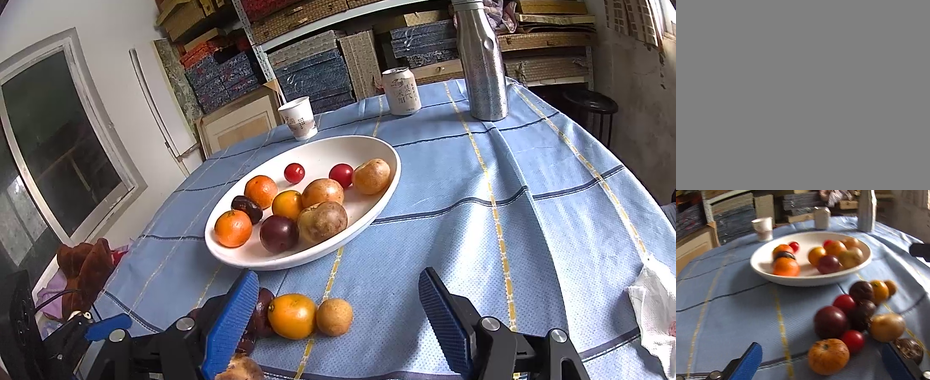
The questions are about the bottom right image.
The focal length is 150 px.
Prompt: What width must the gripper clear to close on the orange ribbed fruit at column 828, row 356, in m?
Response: 0.040 metres.

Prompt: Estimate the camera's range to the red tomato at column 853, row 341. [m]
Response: 0.150 metres.

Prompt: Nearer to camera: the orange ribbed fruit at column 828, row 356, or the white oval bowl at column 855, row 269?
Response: The orange ribbed fruit.

